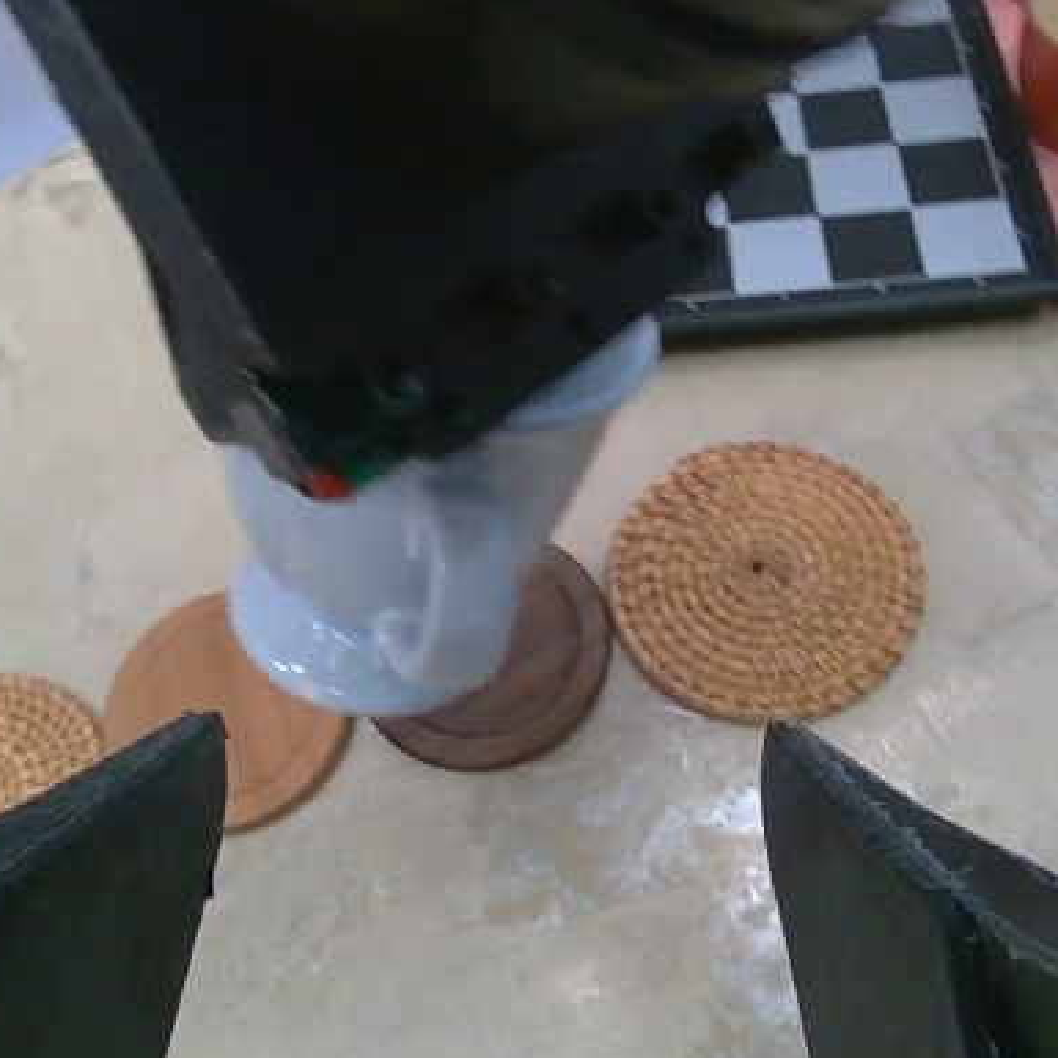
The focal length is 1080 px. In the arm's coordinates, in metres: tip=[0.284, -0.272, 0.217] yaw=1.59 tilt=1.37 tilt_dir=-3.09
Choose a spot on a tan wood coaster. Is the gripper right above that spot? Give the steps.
Tan wood coaster: at (188, 666)
Where the gripper would land: (620, 984)
Gap right in the picture ≈ -0.149 m
Gap up in the picture ≈ 0.108 m
Picture right, in the arm's axes = (cos(yaw), sin(yaw)) = (cos(1.59), sin(1.59)) = (-0.019, 1.000)
Picture up, in the arm's axes = (-sin(yaw), cos(yaw)) = (-1.000, -0.019)
Move = gap right × picture right + gap up × picture up = -0.149 × (-0.019, 1.000) + 0.108 × (-1.000, -0.019) = (-0.105, -0.151) m
Target = tip + move = (0.284, -0.272) + (-0.105, -0.151) = (0.179, -0.423) m
Length of the move = √((-0.105)² + (-0.151)²) = 0.184 m
Lined up (within 0.02 m)? 0.184 ≥ 0.02, so no
